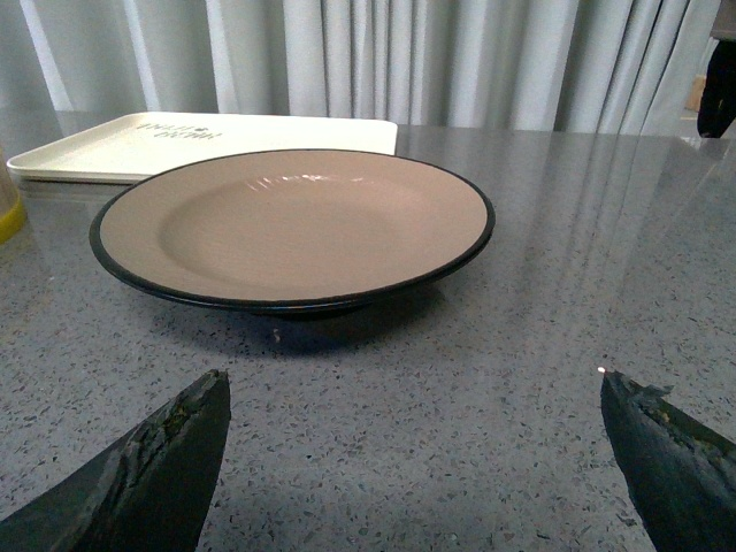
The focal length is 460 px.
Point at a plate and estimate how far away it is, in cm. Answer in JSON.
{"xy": [293, 224], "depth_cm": 31.8}
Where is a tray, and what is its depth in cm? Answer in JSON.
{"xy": [174, 138], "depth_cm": 59.3}
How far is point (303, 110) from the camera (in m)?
0.715
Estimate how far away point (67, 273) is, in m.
0.299
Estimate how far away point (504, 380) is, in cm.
21.4
